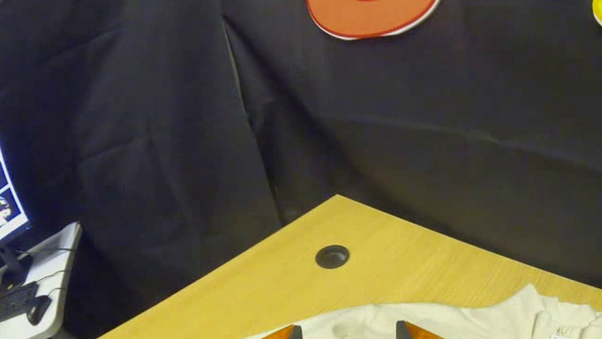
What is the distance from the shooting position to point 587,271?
0.244 metres

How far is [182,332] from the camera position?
1.201 ft

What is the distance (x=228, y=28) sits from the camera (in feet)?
2.253

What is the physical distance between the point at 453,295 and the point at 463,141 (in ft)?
0.768

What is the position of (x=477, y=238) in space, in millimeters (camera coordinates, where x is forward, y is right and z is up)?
(395, 270, -117)

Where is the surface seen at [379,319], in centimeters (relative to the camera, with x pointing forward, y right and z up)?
(30.8, 8.9, -20.3)

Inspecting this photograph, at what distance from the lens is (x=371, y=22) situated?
1.282 ft

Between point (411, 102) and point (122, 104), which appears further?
point (122, 104)

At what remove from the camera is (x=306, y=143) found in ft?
2.164

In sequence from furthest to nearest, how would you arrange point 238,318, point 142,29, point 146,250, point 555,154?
point 146,250 > point 142,29 > point 238,318 > point 555,154

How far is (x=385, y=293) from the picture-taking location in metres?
0.362

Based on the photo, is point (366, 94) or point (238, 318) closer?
point (238, 318)

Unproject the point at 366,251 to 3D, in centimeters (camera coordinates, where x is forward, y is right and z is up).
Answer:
(45.5, 10.3, -14.8)

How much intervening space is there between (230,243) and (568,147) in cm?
89.4

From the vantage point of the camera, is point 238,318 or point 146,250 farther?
point 146,250

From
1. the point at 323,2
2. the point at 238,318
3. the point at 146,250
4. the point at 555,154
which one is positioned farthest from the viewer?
the point at 146,250

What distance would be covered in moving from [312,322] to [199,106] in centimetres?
64.0

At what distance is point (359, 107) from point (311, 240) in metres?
0.274

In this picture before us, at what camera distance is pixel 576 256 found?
25.8 centimetres

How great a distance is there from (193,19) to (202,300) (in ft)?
2.392

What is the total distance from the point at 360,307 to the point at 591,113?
0.384 m

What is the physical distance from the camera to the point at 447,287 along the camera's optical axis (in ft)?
1.114

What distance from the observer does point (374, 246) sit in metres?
0.461
